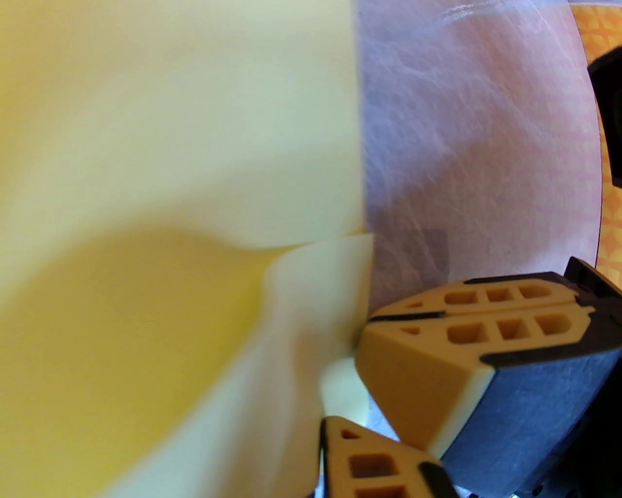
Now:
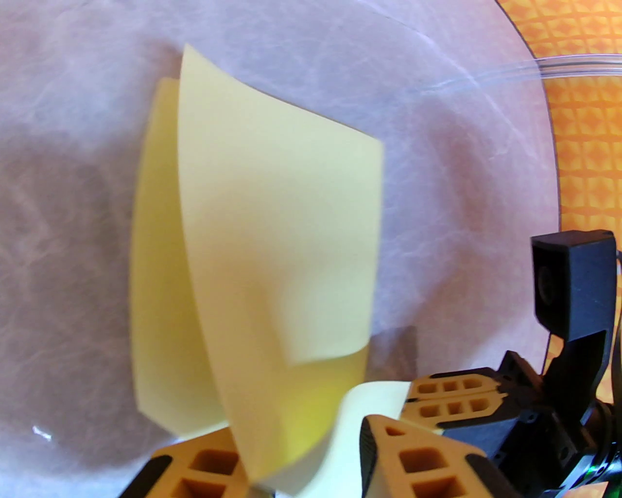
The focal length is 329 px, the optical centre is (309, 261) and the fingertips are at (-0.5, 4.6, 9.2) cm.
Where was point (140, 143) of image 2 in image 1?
out of view
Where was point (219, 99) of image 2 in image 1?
out of view
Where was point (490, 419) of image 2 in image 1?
[578, 349]
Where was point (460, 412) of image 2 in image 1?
[522, 336]
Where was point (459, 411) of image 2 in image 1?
[520, 333]
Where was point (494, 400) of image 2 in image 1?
[578, 318]
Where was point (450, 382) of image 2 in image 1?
[497, 289]
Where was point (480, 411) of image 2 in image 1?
[557, 334]
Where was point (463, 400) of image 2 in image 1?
[524, 315]
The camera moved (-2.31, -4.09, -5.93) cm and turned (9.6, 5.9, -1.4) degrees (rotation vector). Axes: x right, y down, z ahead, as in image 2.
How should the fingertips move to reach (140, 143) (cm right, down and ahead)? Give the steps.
In image 1: out of view, so can't triangulate
Depth by eye ≈ 7.9 cm
Right of the camera ≈ -4.8 cm
Down from the camera ≈ -3.4 cm
From the fingertips = (right, down, depth) - fingertips = (-4.8, -3.4, 7.9) - (-0.5, 4.6, 9.2) = (-4.3, -8.0, -1.3) cm
Is that point where the fingertips would close? no
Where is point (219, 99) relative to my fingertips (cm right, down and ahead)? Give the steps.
In image 1: out of view, so can't triangulate
Depth by eye ≈ 9.1 cm
Right of the camera ≈ -2.9 cm
Down from the camera ≈ -5.1 cm
From the fingertips = (right, down, depth) - fingertips = (-2.9, -5.1, 9.1) - (-0.5, 4.6, 9.2) = (-2.4, -9.7, -0.1) cm
Is that point where the fingertips would close? no
